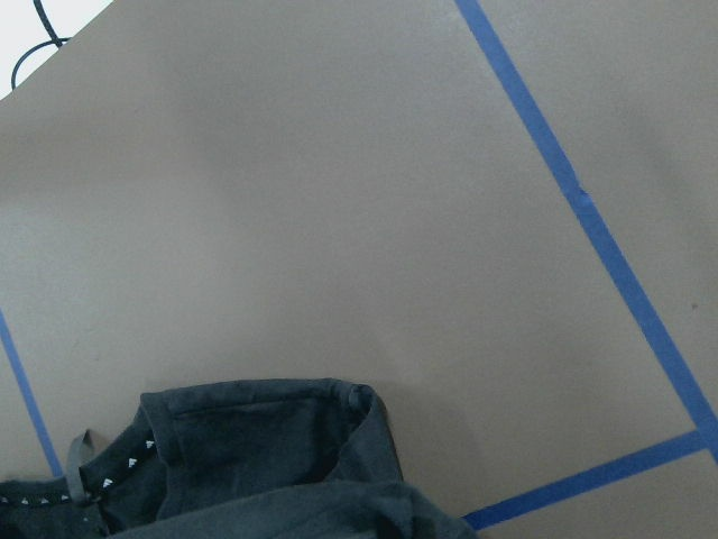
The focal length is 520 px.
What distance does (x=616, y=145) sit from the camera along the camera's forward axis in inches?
10.14

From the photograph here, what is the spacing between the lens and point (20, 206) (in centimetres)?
38.8

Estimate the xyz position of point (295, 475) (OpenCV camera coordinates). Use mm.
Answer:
(-38, 122, 305)

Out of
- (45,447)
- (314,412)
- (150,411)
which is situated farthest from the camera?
(45,447)

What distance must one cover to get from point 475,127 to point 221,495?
26.5 centimetres

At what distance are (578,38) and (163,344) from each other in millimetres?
304

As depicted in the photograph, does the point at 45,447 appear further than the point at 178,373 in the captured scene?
Yes

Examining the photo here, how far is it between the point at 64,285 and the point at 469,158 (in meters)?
0.296

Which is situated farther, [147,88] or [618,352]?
[147,88]

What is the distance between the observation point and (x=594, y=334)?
0.855ft

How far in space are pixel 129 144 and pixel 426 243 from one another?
0.219 m

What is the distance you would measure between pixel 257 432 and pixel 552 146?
23.4 cm

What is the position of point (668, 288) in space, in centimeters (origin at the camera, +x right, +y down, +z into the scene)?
(14.8, 1.0, 25.0)

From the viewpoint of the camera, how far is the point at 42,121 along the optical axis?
0.381m

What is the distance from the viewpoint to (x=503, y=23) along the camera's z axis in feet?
0.903

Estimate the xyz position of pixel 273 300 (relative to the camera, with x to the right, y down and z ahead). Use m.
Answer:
(-0.054, 0.020, 0.319)

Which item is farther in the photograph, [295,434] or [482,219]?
[295,434]

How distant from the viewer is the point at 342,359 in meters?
0.305

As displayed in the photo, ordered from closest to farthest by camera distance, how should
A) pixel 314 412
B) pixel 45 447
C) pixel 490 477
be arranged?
pixel 490 477 → pixel 314 412 → pixel 45 447

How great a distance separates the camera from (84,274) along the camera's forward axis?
14.43 inches

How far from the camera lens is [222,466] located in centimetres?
32.1

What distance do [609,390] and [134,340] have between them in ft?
0.962

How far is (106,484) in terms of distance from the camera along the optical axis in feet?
1.130
